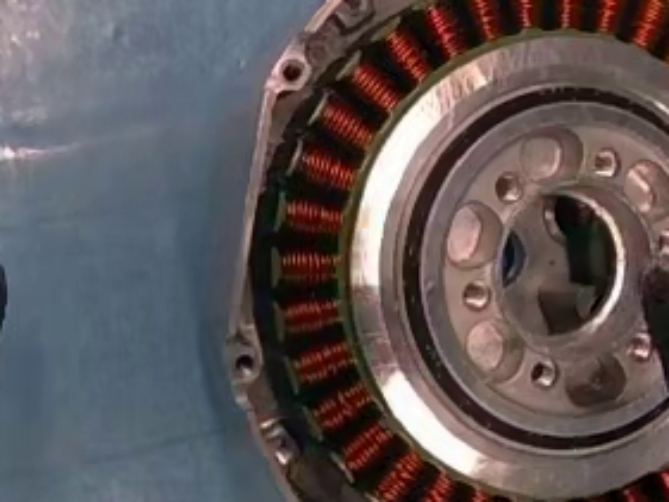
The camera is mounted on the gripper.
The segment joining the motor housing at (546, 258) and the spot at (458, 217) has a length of 1.6 centimeters.
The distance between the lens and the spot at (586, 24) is 13.4 centimeters.
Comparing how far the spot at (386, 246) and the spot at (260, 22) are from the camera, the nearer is the spot at (386, 246).
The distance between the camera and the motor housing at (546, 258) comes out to 14.0 centimeters.
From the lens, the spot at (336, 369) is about 13.4 centimeters away.
